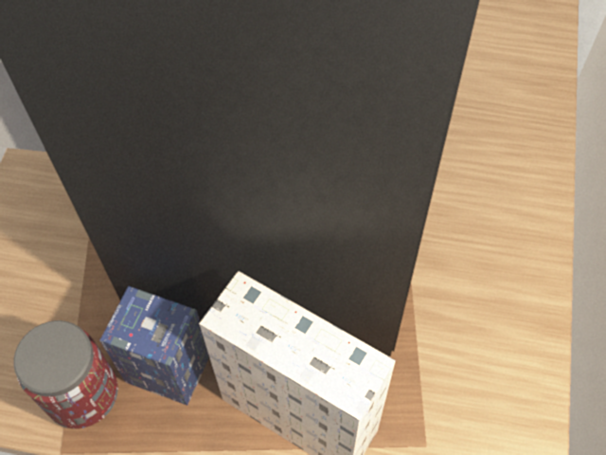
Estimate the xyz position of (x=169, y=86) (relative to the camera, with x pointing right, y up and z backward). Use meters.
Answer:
(-0.088, 0.093, -0.531)

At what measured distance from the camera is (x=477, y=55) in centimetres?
111.3

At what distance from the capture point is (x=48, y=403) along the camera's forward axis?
0.776 m

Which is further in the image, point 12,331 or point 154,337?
point 12,331

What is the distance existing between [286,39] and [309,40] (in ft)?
0.045

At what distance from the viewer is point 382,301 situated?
0.775m

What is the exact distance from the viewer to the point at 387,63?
484 millimetres

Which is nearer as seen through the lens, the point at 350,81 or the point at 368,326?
the point at 350,81

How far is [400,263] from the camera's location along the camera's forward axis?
2.301 feet

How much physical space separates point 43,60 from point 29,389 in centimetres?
36.4

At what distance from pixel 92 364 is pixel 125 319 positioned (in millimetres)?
55

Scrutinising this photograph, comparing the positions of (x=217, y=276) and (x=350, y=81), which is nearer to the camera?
(x=350, y=81)

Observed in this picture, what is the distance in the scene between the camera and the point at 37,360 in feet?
2.536

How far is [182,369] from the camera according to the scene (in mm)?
806

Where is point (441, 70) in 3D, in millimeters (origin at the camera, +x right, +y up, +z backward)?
(83, 94, -483)

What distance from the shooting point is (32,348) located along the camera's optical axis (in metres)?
0.779

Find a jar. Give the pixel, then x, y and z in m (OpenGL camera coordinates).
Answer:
[65,373], at (-0.226, -0.139, -0.766)

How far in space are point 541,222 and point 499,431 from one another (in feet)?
0.881
